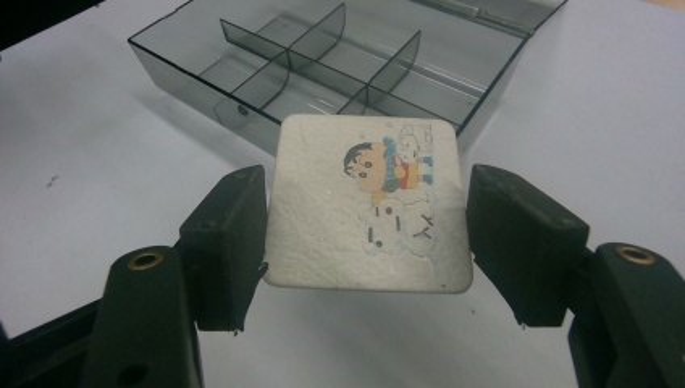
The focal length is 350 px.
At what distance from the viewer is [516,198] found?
76 mm

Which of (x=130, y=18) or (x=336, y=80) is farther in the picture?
(x=130, y=18)

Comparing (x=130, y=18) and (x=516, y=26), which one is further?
(x=130, y=18)

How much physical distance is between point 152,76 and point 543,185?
0.23m

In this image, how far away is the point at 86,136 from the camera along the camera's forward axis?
0.707ft

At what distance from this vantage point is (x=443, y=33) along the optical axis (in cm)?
21.0

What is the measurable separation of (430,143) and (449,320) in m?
0.09

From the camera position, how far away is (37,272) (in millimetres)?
168

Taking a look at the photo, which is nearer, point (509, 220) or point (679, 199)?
point (509, 220)

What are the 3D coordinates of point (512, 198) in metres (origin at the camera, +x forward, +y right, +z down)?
(0.076, 0.037, 0.001)

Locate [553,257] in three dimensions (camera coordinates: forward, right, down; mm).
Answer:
(68, 41, 12)

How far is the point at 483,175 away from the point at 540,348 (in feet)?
0.33

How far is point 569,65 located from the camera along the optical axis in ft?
0.77

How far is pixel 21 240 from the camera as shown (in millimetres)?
178

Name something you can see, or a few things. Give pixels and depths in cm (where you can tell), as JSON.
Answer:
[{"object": "box", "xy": [340, 65]}, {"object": "white square coaster", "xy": [367, 202], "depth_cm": 9.3}]

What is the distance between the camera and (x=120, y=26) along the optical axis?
28.0cm

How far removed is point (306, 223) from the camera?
91 mm

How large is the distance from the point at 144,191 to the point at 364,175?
14.9cm
